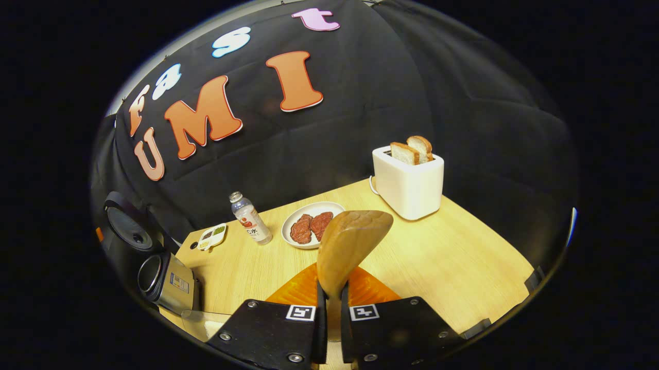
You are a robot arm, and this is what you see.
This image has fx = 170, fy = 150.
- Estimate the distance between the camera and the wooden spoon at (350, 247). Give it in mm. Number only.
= 79
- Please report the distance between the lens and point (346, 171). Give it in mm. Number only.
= 705
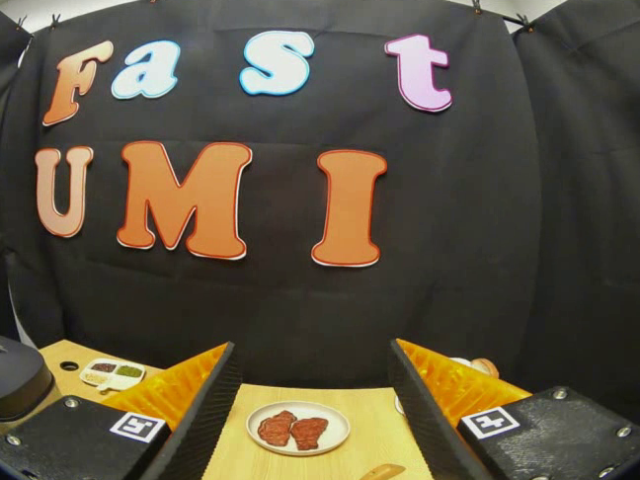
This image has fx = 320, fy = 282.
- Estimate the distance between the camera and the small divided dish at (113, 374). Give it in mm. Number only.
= 617
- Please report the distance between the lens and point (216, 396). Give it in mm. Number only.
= 108
